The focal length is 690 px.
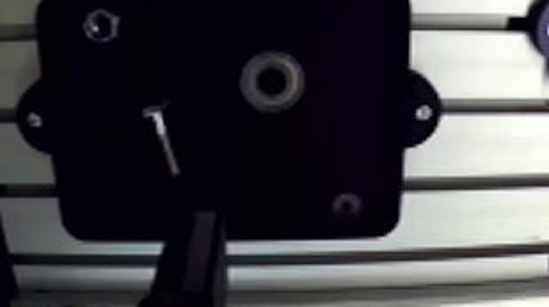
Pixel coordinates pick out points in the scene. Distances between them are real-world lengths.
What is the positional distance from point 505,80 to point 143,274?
0.839ft

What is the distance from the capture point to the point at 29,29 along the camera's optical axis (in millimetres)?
372

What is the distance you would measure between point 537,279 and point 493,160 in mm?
101

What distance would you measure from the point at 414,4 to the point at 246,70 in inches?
3.93

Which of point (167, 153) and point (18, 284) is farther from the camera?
point (18, 284)

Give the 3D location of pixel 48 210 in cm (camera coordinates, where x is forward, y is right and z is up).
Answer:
(41.0, -14.1, -3.6)

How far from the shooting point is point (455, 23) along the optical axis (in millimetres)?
376

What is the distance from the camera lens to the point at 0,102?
1.251 feet

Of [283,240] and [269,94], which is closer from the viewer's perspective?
[269,94]

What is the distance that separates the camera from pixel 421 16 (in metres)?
0.38

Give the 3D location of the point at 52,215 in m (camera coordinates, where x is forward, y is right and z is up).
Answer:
(0.411, -0.139, -0.039)

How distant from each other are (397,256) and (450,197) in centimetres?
5.3

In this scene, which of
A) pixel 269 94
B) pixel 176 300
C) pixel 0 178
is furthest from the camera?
pixel 0 178

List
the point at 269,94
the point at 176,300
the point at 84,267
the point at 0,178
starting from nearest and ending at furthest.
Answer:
the point at 176,300, the point at 269,94, the point at 0,178, the point at 84,267

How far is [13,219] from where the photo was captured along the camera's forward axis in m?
0.41

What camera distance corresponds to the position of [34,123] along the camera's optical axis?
37.5cm

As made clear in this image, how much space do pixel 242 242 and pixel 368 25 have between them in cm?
14.6

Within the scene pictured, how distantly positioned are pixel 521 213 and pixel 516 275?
4.9cm

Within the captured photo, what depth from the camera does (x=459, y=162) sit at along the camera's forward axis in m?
0.40

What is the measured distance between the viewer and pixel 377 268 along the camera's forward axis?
1.413 feet

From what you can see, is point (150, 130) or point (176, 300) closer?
point (176, 300)

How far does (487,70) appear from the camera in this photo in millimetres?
380

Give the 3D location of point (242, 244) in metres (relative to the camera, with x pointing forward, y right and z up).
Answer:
(0.402, -0.019, -0.054)
